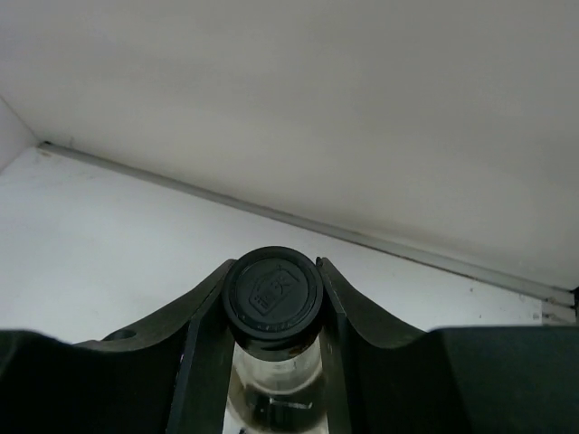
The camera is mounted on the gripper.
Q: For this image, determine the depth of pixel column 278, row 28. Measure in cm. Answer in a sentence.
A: The scene depth at pixel column 278, row 28 is 40.1 cm.
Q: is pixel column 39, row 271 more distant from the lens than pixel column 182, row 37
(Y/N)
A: Y
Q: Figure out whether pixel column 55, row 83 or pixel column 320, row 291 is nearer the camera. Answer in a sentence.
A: Of pixel column 320, row 291 and pixel column 55, row 83, the camera is closer to pixel column 320, row 291.
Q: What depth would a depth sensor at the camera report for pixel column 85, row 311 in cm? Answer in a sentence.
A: In camera coordinates, pixel column 85, row 311 has a depth of 59.4 cm.
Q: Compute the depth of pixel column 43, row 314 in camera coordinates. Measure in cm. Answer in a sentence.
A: The distance from the camera to pixel column 43, row 314 is 59.3 cm.
